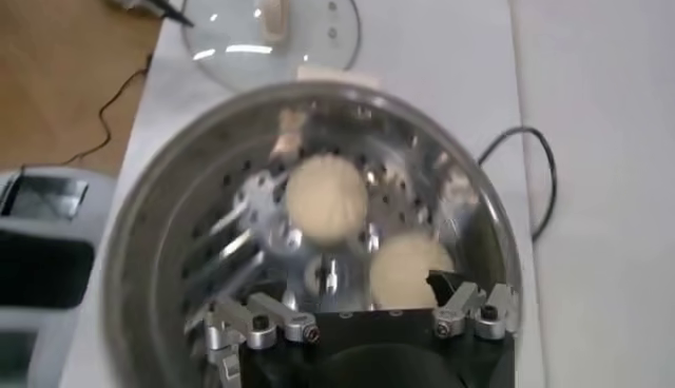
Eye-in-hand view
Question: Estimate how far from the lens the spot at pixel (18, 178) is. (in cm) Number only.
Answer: 89.9

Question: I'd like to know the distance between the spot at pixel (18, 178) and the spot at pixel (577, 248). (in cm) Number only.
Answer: 126.5

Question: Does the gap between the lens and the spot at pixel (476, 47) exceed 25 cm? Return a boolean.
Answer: true

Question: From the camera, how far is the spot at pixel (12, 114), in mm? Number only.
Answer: 1172

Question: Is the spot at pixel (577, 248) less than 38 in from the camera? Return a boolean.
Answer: true

